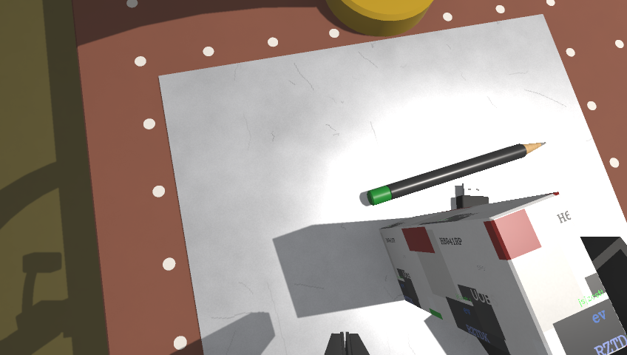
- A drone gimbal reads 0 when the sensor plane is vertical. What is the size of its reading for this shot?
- about 78°
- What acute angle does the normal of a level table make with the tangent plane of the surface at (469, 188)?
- about 90°
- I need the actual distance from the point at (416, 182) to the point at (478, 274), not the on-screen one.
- about 10 cm
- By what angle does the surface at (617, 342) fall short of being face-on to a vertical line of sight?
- about 0°
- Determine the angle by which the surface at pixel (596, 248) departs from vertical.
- about 0°
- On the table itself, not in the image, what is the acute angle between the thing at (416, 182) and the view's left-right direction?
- about 18°
